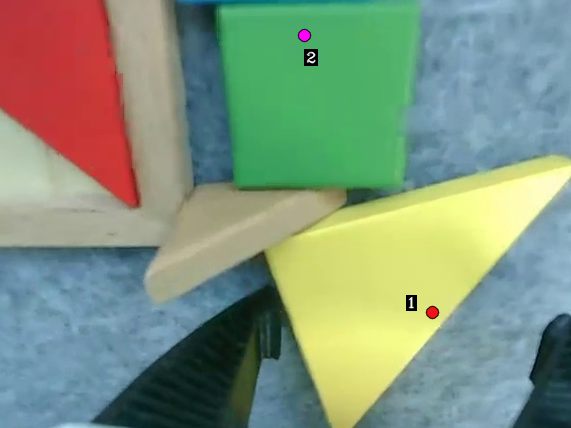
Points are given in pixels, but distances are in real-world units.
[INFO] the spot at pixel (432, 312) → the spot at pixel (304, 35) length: 6.7 centimetres
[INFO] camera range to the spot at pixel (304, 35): 7.9 centimetres
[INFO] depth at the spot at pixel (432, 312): 10.2 centimetres
